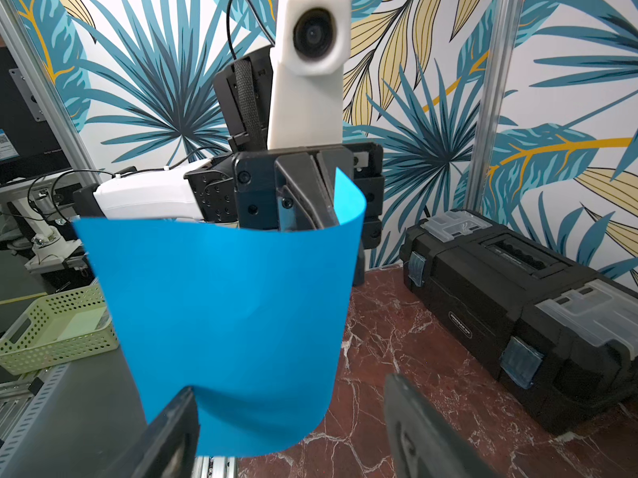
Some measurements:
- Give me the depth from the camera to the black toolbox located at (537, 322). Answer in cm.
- 45.0 centimetres
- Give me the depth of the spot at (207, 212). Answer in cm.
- 29.1 centimetres
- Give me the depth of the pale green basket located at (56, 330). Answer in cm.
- 74.0 centimetres
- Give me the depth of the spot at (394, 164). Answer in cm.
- 76.5 centimetres
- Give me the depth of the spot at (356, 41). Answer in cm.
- 59.8 centimetres
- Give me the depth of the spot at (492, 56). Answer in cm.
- 67.1 centimetres
